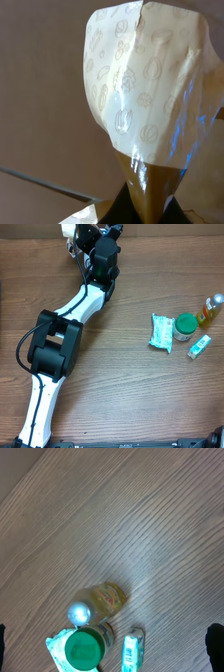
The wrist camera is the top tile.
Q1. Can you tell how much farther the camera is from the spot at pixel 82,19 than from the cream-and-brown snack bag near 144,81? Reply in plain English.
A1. The spot at pixel 82,19 is farther by 4.4 in.

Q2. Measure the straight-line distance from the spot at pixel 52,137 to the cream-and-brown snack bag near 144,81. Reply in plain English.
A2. About 13.2 in, straight-line.

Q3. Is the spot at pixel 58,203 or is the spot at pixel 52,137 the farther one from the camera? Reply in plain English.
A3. It's the spot at pixel 58,203.

